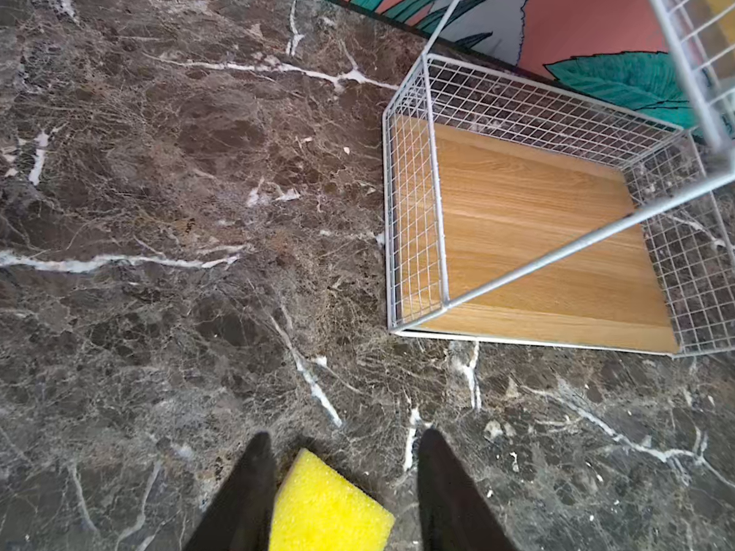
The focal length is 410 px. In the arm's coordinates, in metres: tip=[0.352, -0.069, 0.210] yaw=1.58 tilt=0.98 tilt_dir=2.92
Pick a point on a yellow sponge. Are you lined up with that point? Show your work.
Yellow sponge: pixel (332, 526)
Going straight down, the gripper lands at: (236, 449)
Error right in the image: about 0.057 m
Error up in the image: about -0.038 m
Image right, in the arm's axes = (cos(yaw), sin(yaw)) = (cos(1.58), sin(1.58)) = (-0.009, 1.000)
Image up, in the arm's axes = (-sin(yaw), cos(yaw)) = (-1.000, -0.009)
Move = error right * image right + error up * image up = 0.057 * (-0.009, 1.000) + (-0.038) * (-1.000, -0.009) = (0.037, 0.057) m
New position = tip + move = (0.352, -0.069) + (0.037, 0.057) = (0.389, -0.012) m
Distance to move = sqrt(0.037^2 + 0.057^2) = 0.068 m
Lined up (within 0.02 m)? 0.068 >= 0.02, so no
